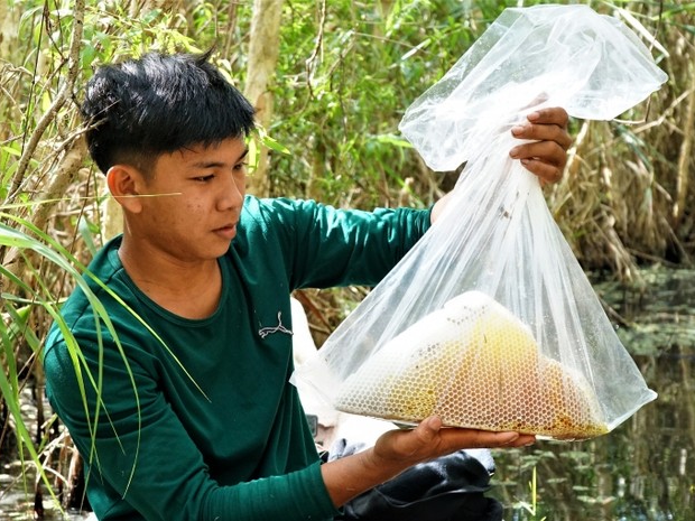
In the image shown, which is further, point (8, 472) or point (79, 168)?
point (8, 472)

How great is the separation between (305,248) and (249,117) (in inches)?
13.6

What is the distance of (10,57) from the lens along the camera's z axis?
3.57 metres

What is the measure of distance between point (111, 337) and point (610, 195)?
5293mm

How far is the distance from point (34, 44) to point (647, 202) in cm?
362

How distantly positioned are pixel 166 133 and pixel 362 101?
241 centimetres

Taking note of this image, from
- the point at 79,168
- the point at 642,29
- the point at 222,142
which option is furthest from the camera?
the point at 642,29

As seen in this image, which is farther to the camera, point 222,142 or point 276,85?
point 276,85

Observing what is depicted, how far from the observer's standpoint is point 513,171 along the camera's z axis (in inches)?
75.3

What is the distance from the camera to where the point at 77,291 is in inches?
75.7

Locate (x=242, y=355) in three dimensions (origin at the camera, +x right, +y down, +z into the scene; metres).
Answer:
(-0.17, 0.15, 2.05)

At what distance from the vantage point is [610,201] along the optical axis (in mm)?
6946

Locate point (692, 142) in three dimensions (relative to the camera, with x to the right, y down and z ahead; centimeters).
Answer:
(211, -72, 795)

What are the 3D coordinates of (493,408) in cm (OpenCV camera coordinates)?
(20, 20, 174)

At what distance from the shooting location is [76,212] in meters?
3.46

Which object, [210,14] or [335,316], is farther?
[335,316]

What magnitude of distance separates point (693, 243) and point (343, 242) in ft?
22.6

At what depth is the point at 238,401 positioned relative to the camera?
6.63 ft

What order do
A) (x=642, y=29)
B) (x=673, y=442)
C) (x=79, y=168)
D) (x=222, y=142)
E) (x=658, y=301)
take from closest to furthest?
(x=222, y=142), (x=79, y=168), (x=642, y=29), (x=673, y=442), (x=658, y=301)

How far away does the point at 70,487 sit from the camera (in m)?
3.37

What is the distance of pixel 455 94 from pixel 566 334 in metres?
0.42

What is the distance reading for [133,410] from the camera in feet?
6.05

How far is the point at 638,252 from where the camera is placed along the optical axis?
26.3ft
